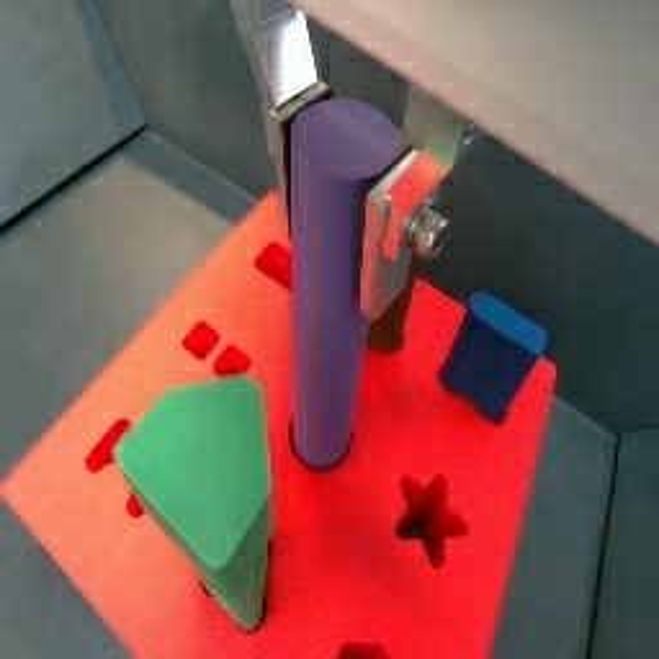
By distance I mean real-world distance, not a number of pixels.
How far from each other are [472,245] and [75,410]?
27.8 centimetres

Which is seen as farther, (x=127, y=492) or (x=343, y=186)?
(x=127, y=492)

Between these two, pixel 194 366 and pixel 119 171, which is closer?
pixel 194 366

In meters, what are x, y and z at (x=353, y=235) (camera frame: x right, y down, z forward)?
(0.010, -0.022, 0.127)

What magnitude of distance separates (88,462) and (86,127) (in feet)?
0.99

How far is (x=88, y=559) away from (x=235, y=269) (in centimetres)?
15.6

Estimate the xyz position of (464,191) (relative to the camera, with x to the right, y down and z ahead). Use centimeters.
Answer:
(10.4, -7.6, 29.3)

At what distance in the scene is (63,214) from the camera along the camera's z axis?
1.211 ft

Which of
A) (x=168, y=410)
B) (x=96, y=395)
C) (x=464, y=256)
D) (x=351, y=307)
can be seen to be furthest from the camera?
(x=464, y=256)

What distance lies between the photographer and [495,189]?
0.921 feet

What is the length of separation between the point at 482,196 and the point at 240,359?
190 mm

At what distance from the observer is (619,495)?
265mm

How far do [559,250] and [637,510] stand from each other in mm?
133

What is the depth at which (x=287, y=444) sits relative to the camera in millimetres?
221

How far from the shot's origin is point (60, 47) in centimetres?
39.4

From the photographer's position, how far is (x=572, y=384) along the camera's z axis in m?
0.30

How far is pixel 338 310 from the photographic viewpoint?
0.486 feet

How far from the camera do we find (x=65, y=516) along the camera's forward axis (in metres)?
0.20

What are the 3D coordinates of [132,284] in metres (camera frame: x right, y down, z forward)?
(-0.159, -0.028, 0.334)

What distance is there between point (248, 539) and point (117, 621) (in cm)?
11.6

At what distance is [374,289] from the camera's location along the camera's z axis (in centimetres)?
13.2

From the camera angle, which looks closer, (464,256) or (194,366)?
(194,366)

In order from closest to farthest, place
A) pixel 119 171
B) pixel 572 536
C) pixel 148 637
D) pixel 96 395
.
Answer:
1. pixel 148 637
2. pixel 96 395
3. pixel 572 536
4. pixel 119 171
